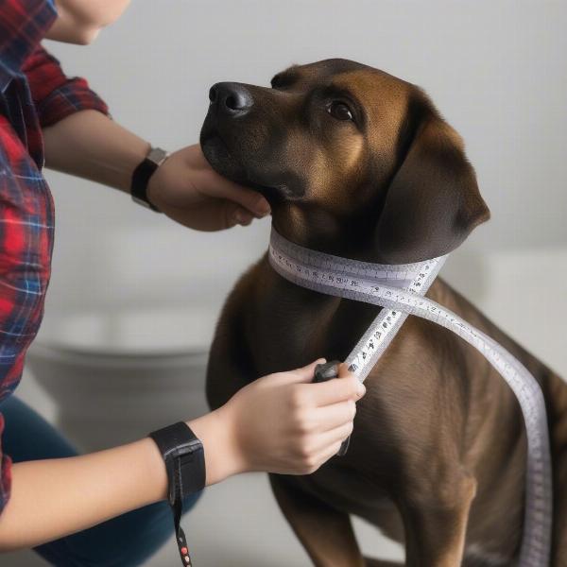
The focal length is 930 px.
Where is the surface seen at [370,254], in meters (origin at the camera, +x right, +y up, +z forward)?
(0.11, 0.04, 1.15)

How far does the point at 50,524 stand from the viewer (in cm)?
97

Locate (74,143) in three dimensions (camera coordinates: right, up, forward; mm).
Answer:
(-328, 220, 1449)

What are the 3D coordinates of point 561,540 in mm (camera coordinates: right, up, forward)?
(408, -376, 1356)

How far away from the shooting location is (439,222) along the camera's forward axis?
3.43 ft

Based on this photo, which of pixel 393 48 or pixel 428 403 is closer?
pixel 428 403

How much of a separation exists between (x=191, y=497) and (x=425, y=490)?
1.45 feet

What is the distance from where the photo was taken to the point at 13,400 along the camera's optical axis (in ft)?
4.93

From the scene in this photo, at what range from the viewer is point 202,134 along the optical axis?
1097mm

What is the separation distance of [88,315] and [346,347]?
3.19ft

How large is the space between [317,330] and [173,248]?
0.84 meters

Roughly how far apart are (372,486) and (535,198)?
103 centimetres

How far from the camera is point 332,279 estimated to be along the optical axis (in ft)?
3.74

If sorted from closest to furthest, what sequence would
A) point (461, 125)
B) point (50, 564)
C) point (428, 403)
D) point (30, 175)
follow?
point (30, 175) < point (428, 403) < point (50, 564) < point (461, 125)

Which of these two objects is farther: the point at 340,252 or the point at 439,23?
the point at 439,23

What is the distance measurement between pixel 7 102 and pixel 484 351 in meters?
0.66

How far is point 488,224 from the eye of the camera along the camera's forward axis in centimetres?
206

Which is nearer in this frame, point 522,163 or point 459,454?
point 459,454

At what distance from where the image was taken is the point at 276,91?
3.66ft

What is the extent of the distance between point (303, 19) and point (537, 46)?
1.63 ft

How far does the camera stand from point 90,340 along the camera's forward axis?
6.63 ft

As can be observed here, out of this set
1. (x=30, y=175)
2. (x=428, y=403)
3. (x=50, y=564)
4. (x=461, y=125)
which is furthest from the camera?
(x=461, y=125)

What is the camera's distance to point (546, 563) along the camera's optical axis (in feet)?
4.59
